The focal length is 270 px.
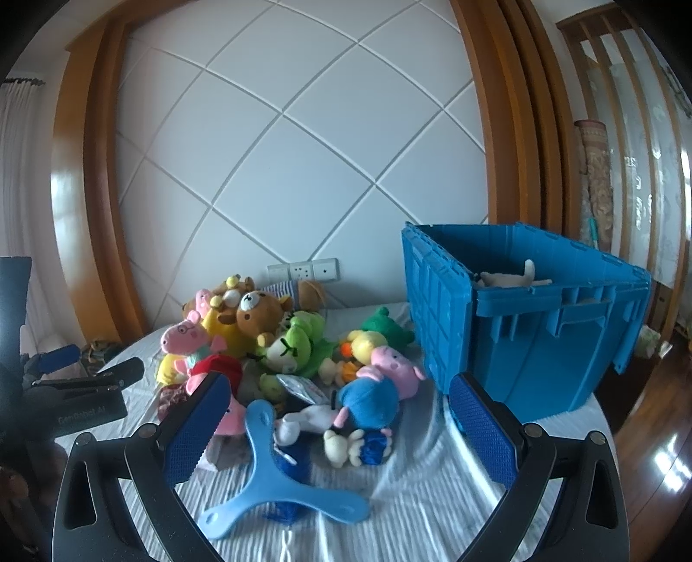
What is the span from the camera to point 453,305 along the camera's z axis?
29.8cm

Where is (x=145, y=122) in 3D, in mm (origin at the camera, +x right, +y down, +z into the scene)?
(-809, -719, 706)

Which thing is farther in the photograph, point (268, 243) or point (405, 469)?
point (268, 243)

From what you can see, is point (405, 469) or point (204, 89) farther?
point (204, 89)

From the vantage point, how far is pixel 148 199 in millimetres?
831

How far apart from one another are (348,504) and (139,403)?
589mm

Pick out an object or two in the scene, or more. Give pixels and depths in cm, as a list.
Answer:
- boomerang (268, 475): 32.6 cm
- blue crate (531, 328): 27.9 cm
- pale plush (514, 279): 52.3 cm

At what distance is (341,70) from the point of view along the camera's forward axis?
0.714 meters

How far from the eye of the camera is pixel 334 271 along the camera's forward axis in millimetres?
980

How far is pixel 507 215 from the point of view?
0.818 m

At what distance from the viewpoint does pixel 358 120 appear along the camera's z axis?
794mm

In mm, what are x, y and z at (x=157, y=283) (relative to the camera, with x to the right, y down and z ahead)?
(-787, -49, 958)

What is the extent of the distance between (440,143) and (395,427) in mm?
935

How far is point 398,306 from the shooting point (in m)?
0.955

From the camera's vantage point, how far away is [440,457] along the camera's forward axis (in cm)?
36.3

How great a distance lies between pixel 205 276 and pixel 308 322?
0.570 m

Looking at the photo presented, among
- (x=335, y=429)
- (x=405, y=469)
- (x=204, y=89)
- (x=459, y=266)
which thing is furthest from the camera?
(x=204, y=89)

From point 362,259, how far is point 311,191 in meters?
0.309
